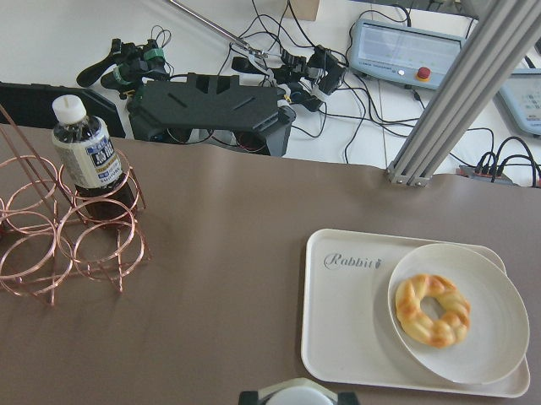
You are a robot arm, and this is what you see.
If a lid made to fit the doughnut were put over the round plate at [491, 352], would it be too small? Yes
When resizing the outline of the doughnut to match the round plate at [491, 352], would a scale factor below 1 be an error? Yes
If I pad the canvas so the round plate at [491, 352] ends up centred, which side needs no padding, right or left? Left
